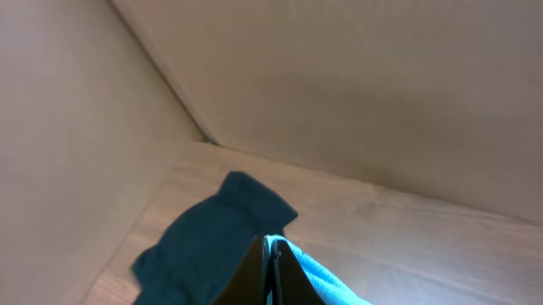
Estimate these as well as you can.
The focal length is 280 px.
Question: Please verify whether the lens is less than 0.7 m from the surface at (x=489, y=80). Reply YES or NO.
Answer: YES

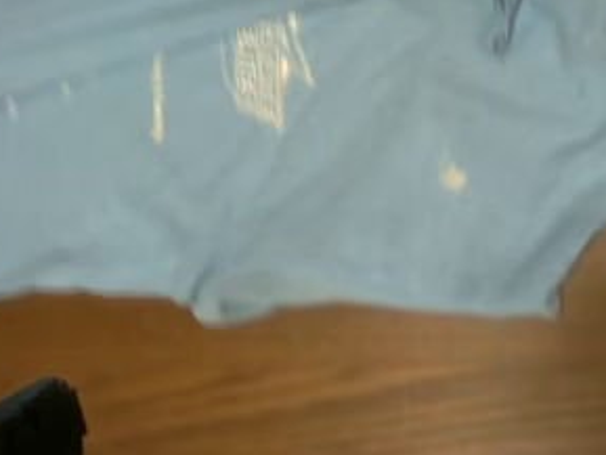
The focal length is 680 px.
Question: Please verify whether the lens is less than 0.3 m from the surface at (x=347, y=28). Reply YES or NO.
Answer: NO

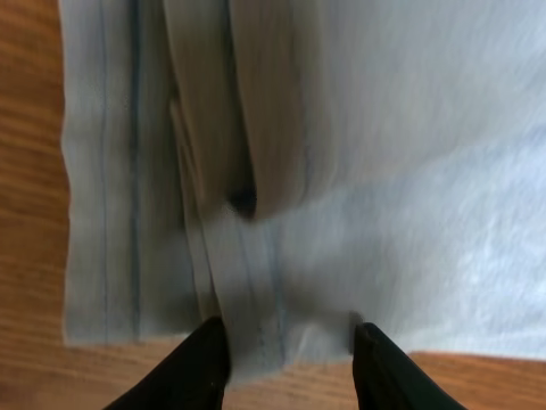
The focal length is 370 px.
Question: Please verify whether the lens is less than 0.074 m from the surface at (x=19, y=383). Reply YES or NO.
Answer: NO

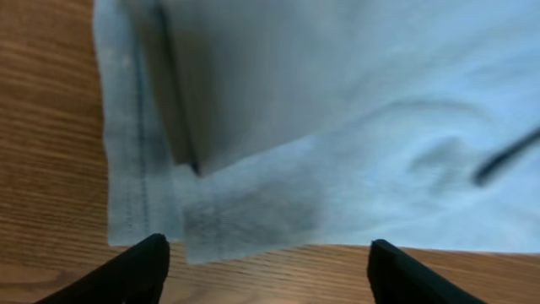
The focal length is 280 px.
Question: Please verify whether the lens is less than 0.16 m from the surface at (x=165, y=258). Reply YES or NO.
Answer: YES

